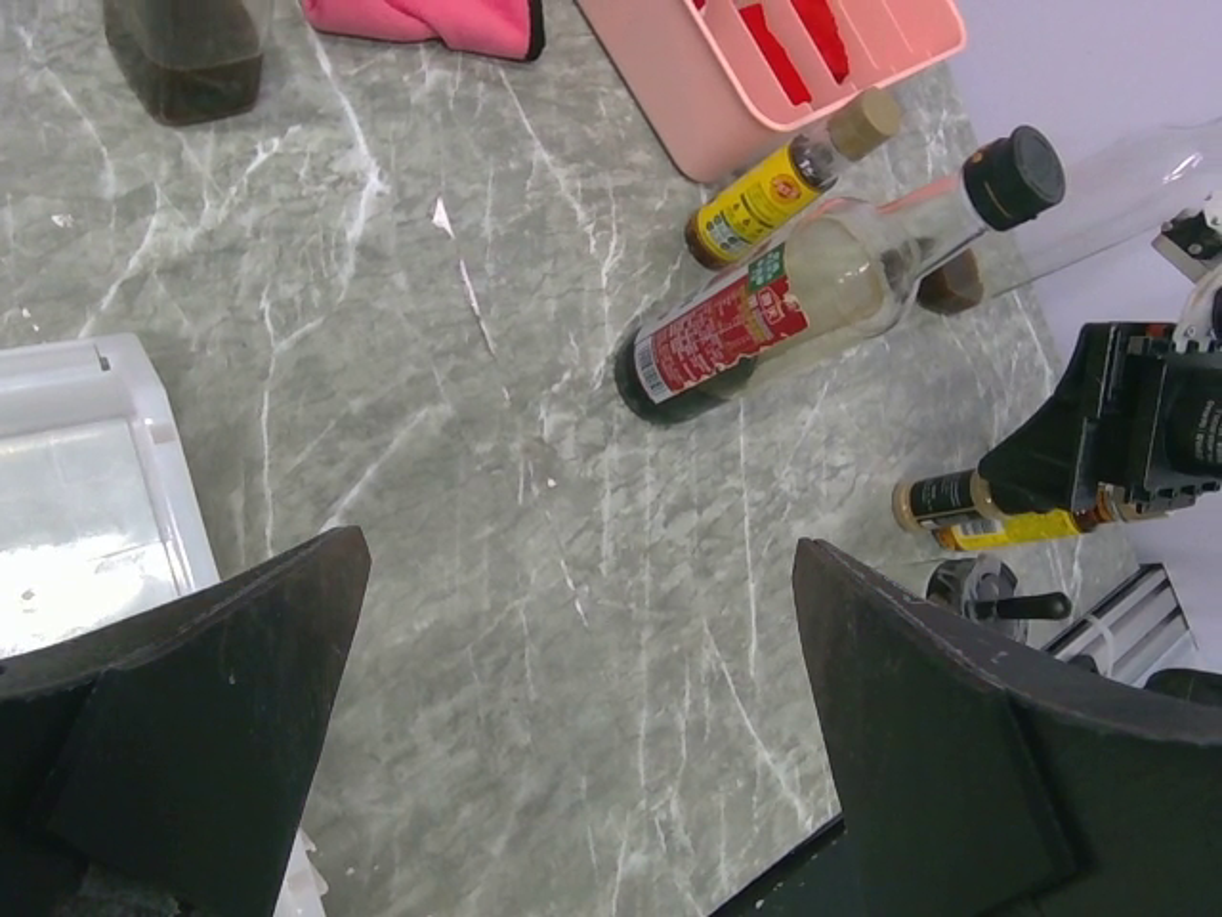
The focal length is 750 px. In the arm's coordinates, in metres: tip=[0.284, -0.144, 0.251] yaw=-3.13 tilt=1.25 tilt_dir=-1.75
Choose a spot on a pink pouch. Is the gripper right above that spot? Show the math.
Pink pouch: at (485, 27)
Spot straight below the gripper: (339, 636)
Gap right in the picture: about 0.033 m
Gap up in the picture: about 0.354 m
Picture right, in the arm's axes = (cos(yaw), sin(yaw)) = (cos(-3.13), sin(-3.13)) = (-1.000, -0.012)
Picture up, in the arm's axes = (-sin(yaw), cos(yaw)) = (0.012, -1.000)
Move = gap right * picture right + gap up * picture up = 0.033 * (-1.000, -0.012) + 0.354 * (0.012, -1.000) = (-0.029, -0.354) m
Goal = tip + move = (0.284, -0.144) + (-0.029, -0.354) = (0.255, -0.498) m
Distance to move = sqrt((-0.029)^2 + (-0.354)^2) = 0.355 m
Lined up (within 0.02 m)? 0.355 >= 0.02, so no
